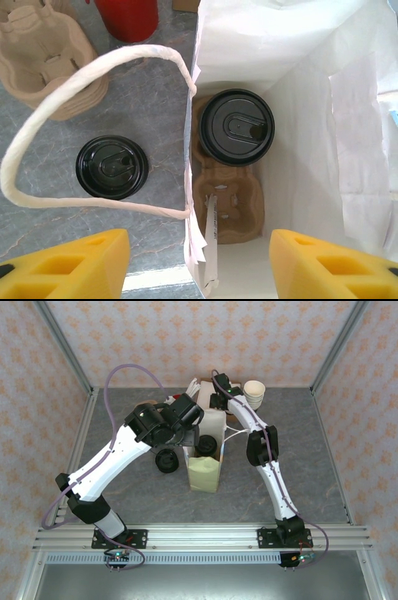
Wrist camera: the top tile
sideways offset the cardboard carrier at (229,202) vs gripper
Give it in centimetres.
right by 5
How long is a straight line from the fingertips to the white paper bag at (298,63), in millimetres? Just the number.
230
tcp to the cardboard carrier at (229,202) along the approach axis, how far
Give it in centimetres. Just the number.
25
